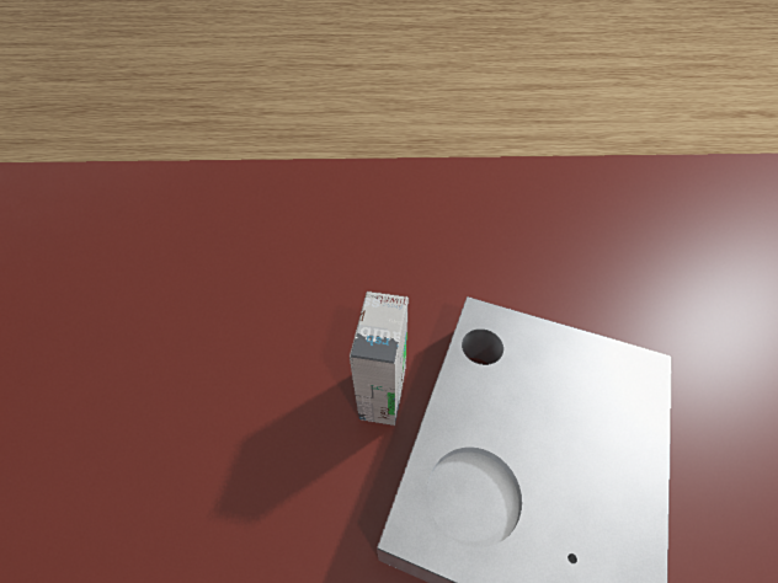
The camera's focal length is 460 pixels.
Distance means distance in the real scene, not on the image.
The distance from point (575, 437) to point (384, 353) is 0.105 m.
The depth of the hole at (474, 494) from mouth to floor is 0.007 m.
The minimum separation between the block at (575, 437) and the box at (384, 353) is 0.017 m.
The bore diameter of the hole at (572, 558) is 0.004 m.
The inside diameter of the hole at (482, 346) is 0.024 m.
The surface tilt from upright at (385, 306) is 90 degrees.
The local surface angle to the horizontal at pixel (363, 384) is 90 degrees.
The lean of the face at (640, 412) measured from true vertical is 90 degrees.
